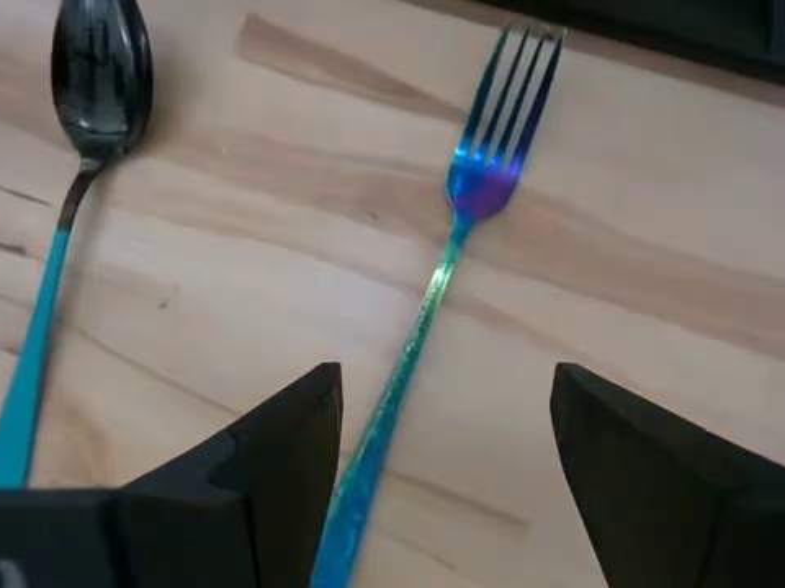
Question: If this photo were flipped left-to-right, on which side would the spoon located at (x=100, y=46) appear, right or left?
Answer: Right.

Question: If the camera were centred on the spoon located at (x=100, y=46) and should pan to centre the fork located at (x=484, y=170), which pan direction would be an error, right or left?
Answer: Left.

